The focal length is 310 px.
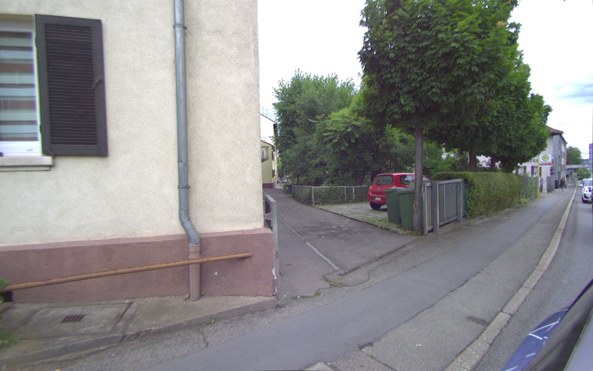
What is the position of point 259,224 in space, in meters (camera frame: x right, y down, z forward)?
(-1.08, 1.33, 9.98)

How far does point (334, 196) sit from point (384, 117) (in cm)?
993

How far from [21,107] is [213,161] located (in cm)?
205

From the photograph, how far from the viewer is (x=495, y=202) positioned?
1150 cm

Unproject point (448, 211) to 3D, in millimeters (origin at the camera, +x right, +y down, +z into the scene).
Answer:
(4229, 771, 8316)

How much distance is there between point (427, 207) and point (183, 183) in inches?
232

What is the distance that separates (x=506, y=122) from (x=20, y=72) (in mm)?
10932

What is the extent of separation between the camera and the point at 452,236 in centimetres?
712

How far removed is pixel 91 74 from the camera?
120 inches

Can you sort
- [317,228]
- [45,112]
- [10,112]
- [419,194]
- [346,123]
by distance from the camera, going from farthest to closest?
1. [346,123]
2. [317,228]
3. [419,194]
4. [10,112]
5. [45,112]

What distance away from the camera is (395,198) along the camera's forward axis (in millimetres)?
8854

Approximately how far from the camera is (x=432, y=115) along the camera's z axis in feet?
22.3

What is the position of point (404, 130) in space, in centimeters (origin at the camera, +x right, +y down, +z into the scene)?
(313, -137, 858)

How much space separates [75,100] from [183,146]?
3.59ft

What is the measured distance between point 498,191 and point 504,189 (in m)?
1.19

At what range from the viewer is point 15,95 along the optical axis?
3235 mm

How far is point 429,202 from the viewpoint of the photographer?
7320 millimetres

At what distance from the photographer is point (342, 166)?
19391mm

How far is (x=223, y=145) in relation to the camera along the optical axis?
338cm

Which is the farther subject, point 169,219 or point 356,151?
point 356,151

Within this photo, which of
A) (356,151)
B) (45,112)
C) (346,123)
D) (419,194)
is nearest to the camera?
(45,112)

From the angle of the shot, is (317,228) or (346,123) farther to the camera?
(346,123)

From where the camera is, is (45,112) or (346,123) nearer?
(45,112)
